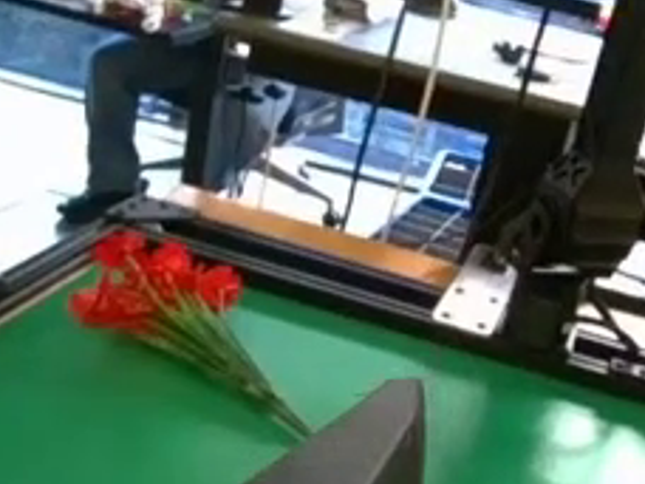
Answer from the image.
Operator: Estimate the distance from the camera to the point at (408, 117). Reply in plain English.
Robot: The depth is 43.0in.
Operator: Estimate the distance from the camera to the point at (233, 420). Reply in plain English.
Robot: The depth is 24.0in.
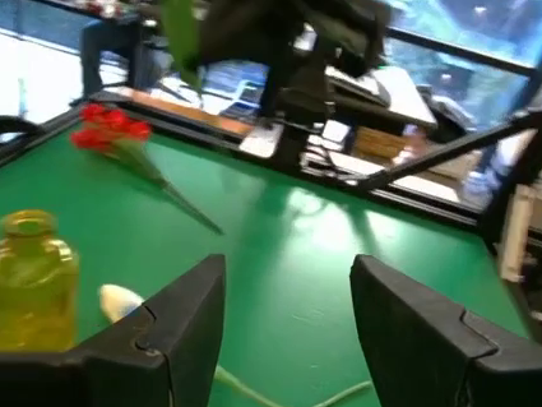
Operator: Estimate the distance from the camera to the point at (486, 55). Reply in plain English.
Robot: The depth is 128.0in.
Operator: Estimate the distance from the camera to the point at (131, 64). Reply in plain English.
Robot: The depth is 90.8in.
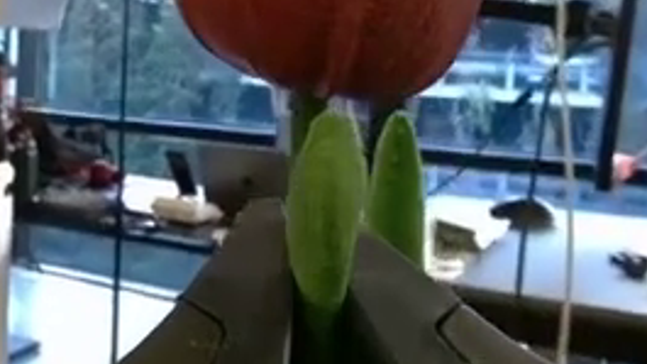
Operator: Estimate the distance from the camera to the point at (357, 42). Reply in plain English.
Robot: The depth is 3.4in.
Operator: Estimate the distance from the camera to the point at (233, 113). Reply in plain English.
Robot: The depth is 142.6in.
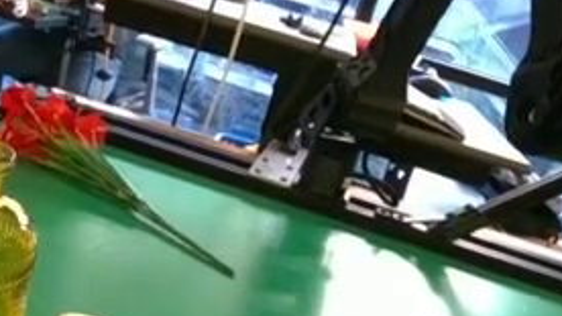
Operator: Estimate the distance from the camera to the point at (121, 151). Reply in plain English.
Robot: The depth is 29.1in.
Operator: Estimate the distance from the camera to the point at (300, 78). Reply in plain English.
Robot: The depth is 42.4in.
